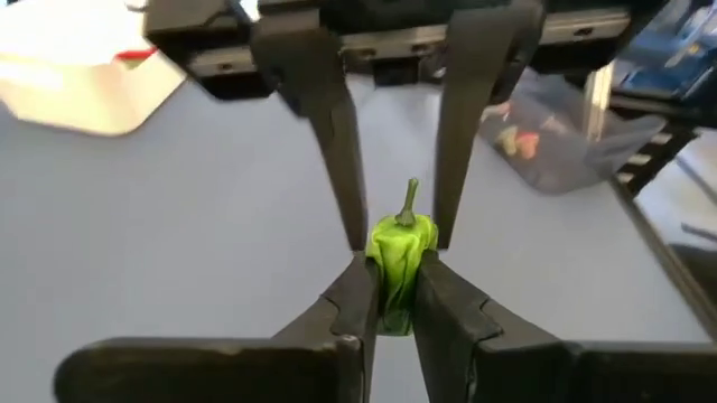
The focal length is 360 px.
**Point x=329, y=214 and the green pepper at x=400, y=249: which one is nearer to the camera?**
the green pepper at x=400, y=249

**So is point x=192, y=306 further from the camera than 50 centimeters, would you say? Return a boolean.**
false

**Looking at this photo, what's the depth of point x=342, y=333? Answer in centimeters.**
roughly 6.1 centimeters

**hey which is further back, point x=111, y=140 or point x=166, y=310**
point x=111, y=140

**The green pepper at x=400, y=249 to point x=342, y=333, how far? Answer in centimeters.**
roughly 4.1 centimeters

